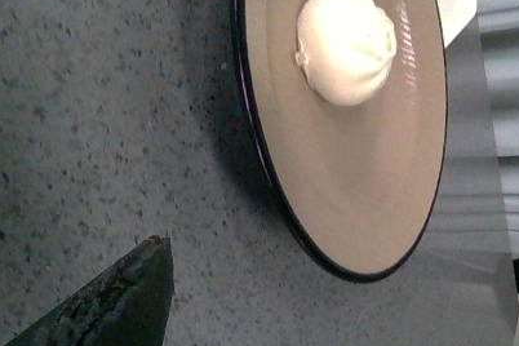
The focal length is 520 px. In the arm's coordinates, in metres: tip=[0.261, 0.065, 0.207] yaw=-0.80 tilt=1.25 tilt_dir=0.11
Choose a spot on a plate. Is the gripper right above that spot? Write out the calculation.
Plate: at (353, 173)
Where the gripper would land: (29, 264)
Gap right in the image ≈ 0.151 m
Gap up in the image ≈ 0.058 m
Image right, in the arm's axes = (cos(yaw), sin(yaw)) = (cos(-0.80), sin(-0.80)) = (0.697, -0.717)
Image up, in the arm's axes = (-sin(yaw), cos(yaw)) = (0.717, 0.697)
Move = gap right × image right + gap up × image up = 0.151 × (0.697, -0.717) + 0.058 × (0.717, 0.697) = (0.147, -0.068) m
Goal = tip + move = (0.261, 0.065) + (0.147, -0.068) = (0.408, -0.003) m
Length of the move = √(0.147² + (-0.068)²) = 0.162 m
Lined up (within 0.02 m)? 0.162 ≥ 0.02, so no
